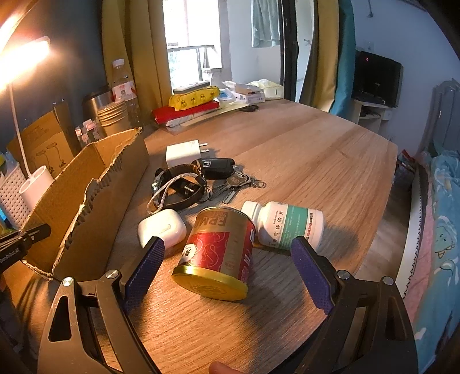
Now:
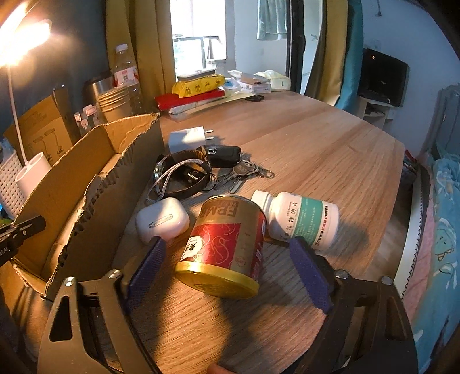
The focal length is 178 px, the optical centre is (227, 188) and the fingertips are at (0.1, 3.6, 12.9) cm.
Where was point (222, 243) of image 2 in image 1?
[213, 249]
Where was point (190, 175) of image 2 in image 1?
[187, 187]
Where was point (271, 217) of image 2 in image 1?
[259, 226]
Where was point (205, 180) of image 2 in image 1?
[200, 192]
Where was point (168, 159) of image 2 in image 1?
[166, 173]
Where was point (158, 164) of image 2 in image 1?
[156, 179]
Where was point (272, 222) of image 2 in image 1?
[261, 230]
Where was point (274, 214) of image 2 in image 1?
[262, 223]
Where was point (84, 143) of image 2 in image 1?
[79, 160]
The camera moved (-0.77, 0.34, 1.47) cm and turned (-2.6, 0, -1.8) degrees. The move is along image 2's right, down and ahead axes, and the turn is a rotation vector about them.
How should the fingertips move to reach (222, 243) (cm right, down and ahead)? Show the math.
In image 1: (213, 249)
Lens distortion: small
Corrected for the turn = (213, 249) rotated by (2.6, 0, 1.8) degrees = (211, 240)
Disparity in x = 211 - 222 = -11 px
Pixels from centre = 211 - 227 = -16 px
Depth = (focal length * move right - pixels from centre * move ahead) / disparity = (178 * (-0.77) - (-16) * 1.47) / (-11) = (-137.06 - (-23.52)) / (-11) = -113.54 / (-11) = 10.3 cm
Right of the camera = (x - centre x) * depth / focal length = (222 - 227) * 10.3 / 178 = -0.3 cm
Down from the camera = (y - centre y) * depth / focal length = (243 - 188) * 10.3 / 178 = 3.2 cm
Offset = (right, down, depth) - fingertips = (-0.3, 3.2, 10.3) - (0.1, 3.6, 12.9) = (-0.4, -0.4, -2.6) cm
Between the fingers? yes
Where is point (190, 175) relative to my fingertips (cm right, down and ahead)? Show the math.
In image 1: (187, 187)
Lens distortion: small
Corrected for the turn = (187, 187) rotated by (2.6, 0, 1.8) degrees = (187, 178)
Disparity in x = 187 - 190 = -3 px, too small to triangulate
Depth ≈ 20.3 cm
Right of the camera = (x - centre x) * depth / focal length = (190 - 227) * 20.3 / 178 = -4.2 cm
Down from the camera = (y - centre y) * depth / focal length = (175 - 188) * 20.3 / 178 = -1.5 cm
Offset = (right, down, depth) - fingertips = (-4.2, -1.5, 20.3) - (0.1, 3.6, 12.9) = (-4.3, -5.1, 7.4) cm
Between the fingers? no
